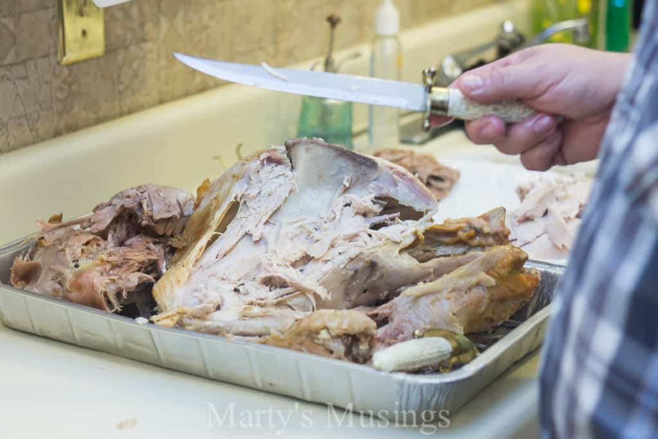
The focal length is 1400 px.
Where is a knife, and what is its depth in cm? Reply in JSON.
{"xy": [360, 89], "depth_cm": 124.0}
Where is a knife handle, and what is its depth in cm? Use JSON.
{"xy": [472, 108], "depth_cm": 123.7}
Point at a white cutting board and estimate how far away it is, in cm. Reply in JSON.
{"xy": [488, 190], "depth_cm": 160.2}
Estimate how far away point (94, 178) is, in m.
1.47
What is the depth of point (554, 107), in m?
1.23
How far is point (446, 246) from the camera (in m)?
1.19
